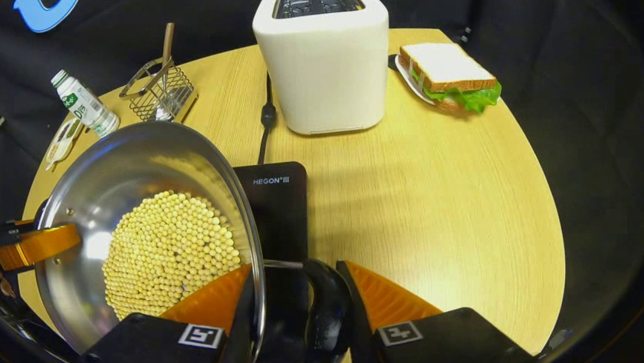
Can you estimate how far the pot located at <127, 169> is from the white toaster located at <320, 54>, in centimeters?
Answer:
Roughly 22.5 centimeters in a straight line.
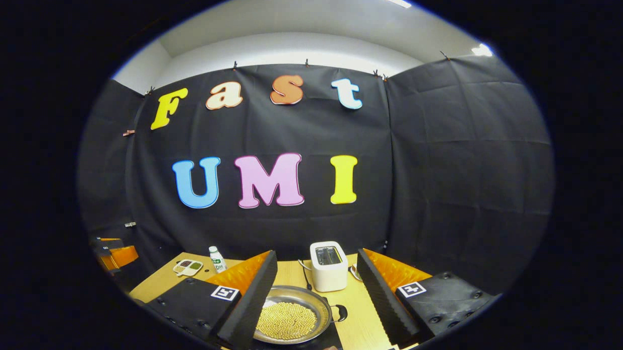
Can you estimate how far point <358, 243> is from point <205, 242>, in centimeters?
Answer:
Roughly 101.2 centimeters in a straight line.
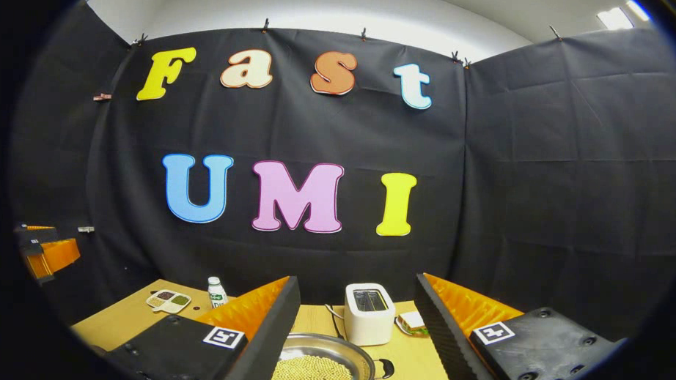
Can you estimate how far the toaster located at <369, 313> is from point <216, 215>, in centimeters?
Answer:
Roughly 74.7 centimeters in a straight line.
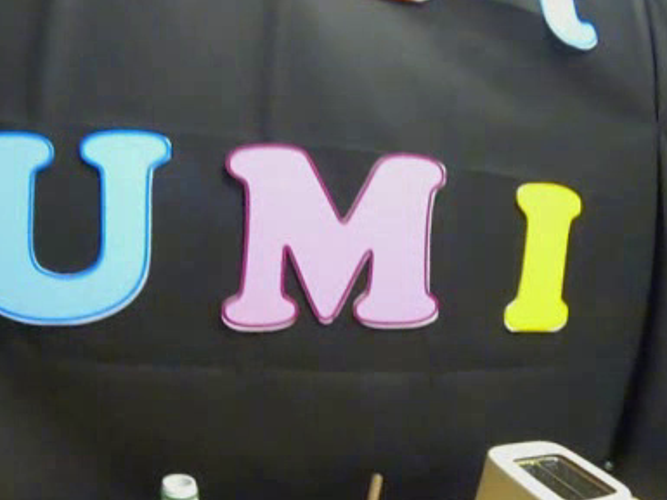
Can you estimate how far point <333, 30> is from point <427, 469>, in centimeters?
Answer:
Roughly 87.5 centimeters in a straight line.
